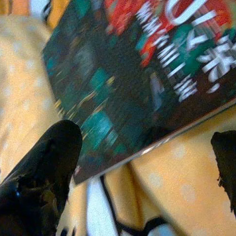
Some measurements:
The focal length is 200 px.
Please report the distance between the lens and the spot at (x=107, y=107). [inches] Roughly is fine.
6 inches from the camera.
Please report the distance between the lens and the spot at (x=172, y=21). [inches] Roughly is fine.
4 inches from the camera.
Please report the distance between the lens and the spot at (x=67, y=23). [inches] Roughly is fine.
7 inches from the camera.
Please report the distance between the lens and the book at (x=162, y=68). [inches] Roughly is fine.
4 inches from the camera.
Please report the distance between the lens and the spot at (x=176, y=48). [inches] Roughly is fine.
4 inches from the camera.
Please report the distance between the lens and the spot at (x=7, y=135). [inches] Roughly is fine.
9 inches from the camera.
